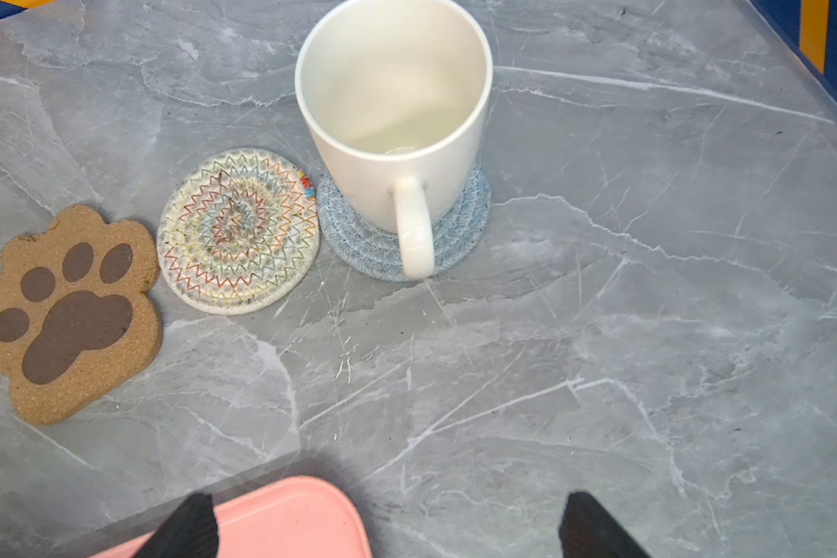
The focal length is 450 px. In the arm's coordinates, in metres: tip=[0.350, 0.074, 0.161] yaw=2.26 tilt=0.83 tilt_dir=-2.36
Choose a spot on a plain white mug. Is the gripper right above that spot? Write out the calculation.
Plain white mug: at (395, 101)
Going straight down, the gripper lands at: (421, 470)
Gap right in the picture ~ -0.007 m
Gap up in the picture ~ 0.173 m
Picture right, in the arm's axes = (cos(yaw), sin(yaw)) = (cos(2.26), sin(2.26)) = (-0.636, 0.772)
Picture up, in the arm's axes = (-sin(yaw), cos(yaw)) = (-0.772, -0.636)
Move = gap right * picture right + gap up * picture up = -0.007 * (-0.636, 0.772) + 0.173 * (-0.772, -0.636) = (-0.129, -0.115) m
Goal = tip + move = (0.350, 0.074) + (-0.129, -0.115) = (0.221, -0.041) m
Length of the move = sqrt((-0.129)**2 + (-0.115)**2) = 0.173 m
Lined up (within 0.02 m)? 0.173 >= 0.02, so no
